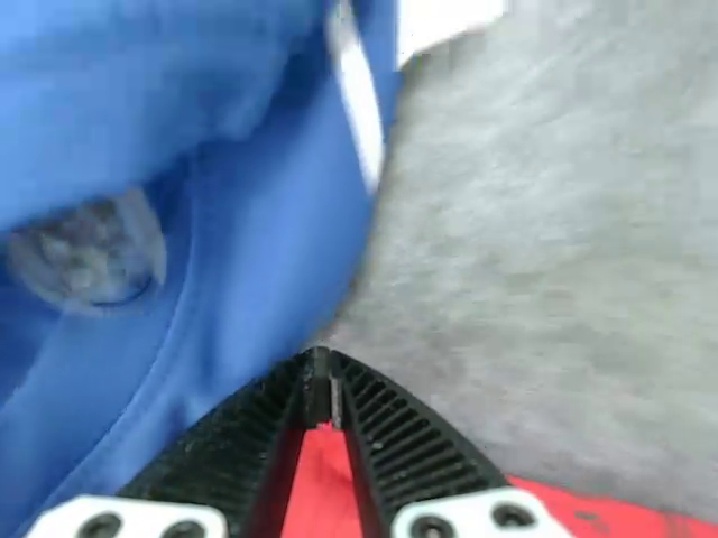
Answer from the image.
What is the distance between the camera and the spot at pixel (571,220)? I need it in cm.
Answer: 12.4 centimeters.
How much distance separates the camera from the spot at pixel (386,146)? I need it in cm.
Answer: 11.6 centimeters.
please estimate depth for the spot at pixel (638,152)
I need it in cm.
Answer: 11.9 centimeters.
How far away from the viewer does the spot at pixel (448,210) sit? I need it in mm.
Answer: 122 millimeters.
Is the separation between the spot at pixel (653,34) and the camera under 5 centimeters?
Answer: No.
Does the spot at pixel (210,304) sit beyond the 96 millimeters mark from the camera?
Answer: Yes.
